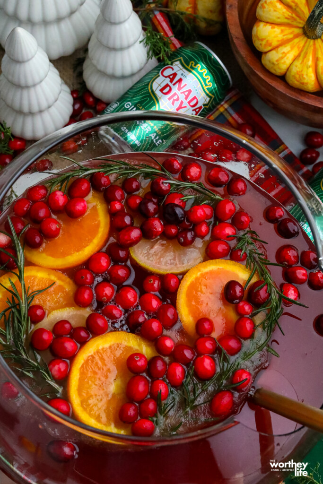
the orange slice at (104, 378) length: 6.3 centimetres
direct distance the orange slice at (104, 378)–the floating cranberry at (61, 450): 5.1 centimetres
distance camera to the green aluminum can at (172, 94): 60.6 centimetres
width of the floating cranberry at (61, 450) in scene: 1.4 centimetres
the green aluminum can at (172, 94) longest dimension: 11.9 centimetres
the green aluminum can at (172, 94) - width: 5.6 centimetres
